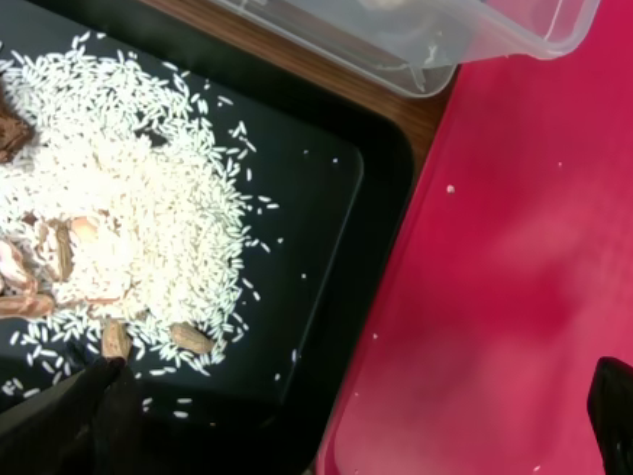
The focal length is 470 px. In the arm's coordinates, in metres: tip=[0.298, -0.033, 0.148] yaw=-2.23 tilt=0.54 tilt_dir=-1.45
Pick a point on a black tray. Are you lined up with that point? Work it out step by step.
Black tray: pixel (344, 197)
Spot straight below the gripper: (245, 256)
Error right in the image ≈ 0.054 m
Error up in the image ≈ 0.029 m
Image right, in the arm's axes = (cos(yaw), sin(yaw)) = (cos(-2.23), sin(-2.23)) = (-0.612, -0.790)
Image up, in the arm's axes = (-sin(yaw), cos(yaw)) = (0.790, -0.612)
Move = error right · image right + error up · image up = 0.054 · (-0.612, -0.790) + 0.029 · (0.790, -0.612) = (-0.010, -0.060) m
New position = tip + move = (0.298, -0.033) + (-0.010, -0.060) = (0.288, -0.093) m
Distance to move = √((-0.010)² + (-0.060)²) = 0.061 m
Lined up (within 0.02 m)? 0.061 ≥ 0.02, so no
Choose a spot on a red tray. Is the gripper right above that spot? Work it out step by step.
Red tray: pixel (556, 270)
Spot straight below the gripper: (245, 256)
Error right in the image ≈ 0.212 m
Error up in the image ≈ -0.023 m
Image right, in the arm's axes = (cos(yaw), sin(yaw)) = (cos(-2.23), sin(-2.23)) = (-0.612, -0.790)
Image up, in the arm's axes = (-sin(yaw), cos(yaw)) = (0.790, -0.612)
Move = error right · image right + error up · image up = 0.212 · (-0.612, -0.790) + (-0.023) · (0.790, -0.612) = (-0.148, -0.153) m
New position = tip + move = (0.298, -0.033) + (-0.148, -0.153) = (0.150, -0.186) m
Distance to move = √((-0.148)² + (-0.153)²) = 0.213 m
Lined up (within 0.02 m)? 0.213 ≥ 0.02, so no
